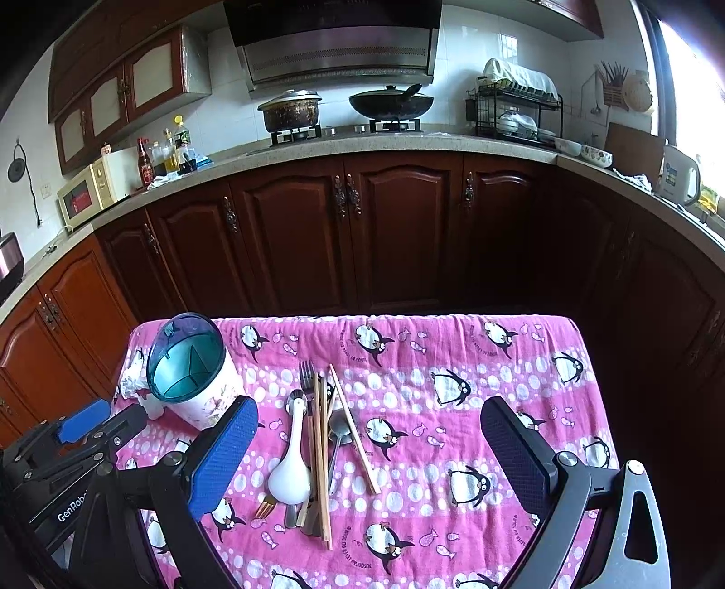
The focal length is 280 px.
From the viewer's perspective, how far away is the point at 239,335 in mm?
426

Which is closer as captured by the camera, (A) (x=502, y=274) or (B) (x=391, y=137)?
(B) (x=391, y=137)

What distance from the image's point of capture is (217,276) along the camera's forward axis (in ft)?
3.368

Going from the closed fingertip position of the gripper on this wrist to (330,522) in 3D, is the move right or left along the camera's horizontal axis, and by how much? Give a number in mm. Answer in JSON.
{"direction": "left", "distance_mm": 40}

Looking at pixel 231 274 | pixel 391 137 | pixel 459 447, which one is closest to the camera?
pixel 459 447

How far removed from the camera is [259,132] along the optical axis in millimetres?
1102

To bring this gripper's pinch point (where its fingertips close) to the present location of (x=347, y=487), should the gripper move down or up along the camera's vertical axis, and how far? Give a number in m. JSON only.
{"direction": "down", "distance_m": 0.152}

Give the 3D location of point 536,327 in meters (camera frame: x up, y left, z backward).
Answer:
(-0.009, -0.268, -0.379)

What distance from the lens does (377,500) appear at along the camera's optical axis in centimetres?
26.5

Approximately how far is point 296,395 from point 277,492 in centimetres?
14.2

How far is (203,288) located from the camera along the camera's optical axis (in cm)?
105.4

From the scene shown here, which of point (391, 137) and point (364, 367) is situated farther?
point (391, 137)

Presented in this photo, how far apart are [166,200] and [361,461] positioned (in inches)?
42.59

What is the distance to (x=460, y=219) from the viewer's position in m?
0.923

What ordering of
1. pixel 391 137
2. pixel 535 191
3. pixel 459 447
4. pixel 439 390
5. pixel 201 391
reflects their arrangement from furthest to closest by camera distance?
pixel 535 191, pixel 391 137, pixel 439 390, pixel 459 447, pixel 201 391

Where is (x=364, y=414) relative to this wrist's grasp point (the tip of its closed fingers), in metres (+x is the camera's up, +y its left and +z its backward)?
(-0.086, 0.002, -0.228)

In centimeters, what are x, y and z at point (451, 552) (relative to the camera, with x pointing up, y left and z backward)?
(-23.9, -8.9, -20.7)

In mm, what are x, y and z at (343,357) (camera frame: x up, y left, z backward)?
(-51, 32, -402)

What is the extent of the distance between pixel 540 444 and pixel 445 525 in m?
0.241

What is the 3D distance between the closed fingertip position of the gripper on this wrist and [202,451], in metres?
0.079

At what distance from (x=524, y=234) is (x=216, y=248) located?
1218 mm

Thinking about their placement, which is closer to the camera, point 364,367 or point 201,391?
point 201,391

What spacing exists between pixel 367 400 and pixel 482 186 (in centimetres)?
85.2

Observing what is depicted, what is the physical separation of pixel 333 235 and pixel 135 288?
1.001m

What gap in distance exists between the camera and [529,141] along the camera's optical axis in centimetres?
94.7

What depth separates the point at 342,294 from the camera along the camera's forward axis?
3.684 feet

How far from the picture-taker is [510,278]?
1.093m
